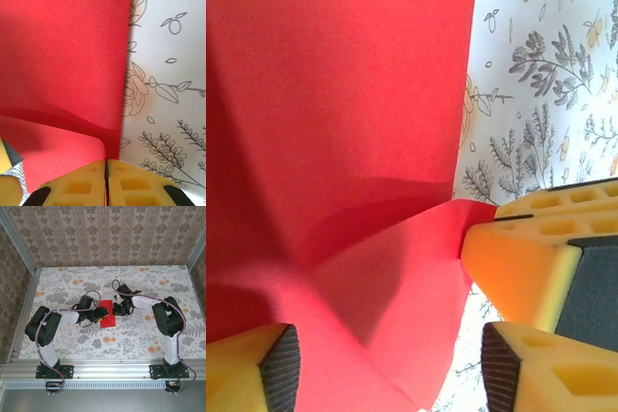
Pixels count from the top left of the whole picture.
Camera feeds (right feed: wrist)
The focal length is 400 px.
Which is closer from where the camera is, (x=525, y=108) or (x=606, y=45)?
(x=525, y=108)

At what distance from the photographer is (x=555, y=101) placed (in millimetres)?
202

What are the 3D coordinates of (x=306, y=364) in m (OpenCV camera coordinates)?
(-0.029, 0.043, 0.107)

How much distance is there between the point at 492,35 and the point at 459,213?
64mm

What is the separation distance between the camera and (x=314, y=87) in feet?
0.281

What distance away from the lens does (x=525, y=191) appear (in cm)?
19.9

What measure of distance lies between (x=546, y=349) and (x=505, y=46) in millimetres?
114

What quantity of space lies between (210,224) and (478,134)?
0.334 ft

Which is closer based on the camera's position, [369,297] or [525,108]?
[369,297]

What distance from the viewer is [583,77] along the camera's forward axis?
226mm

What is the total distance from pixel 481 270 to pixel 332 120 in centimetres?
7.0

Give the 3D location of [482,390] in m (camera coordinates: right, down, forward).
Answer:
(0.036, 0.097, 0.214)

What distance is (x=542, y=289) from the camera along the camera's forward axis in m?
0.110

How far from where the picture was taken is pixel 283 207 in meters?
0.087

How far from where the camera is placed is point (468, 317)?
180 millimetres

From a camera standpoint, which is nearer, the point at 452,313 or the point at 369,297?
the point at 369,297

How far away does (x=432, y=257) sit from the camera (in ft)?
0.444
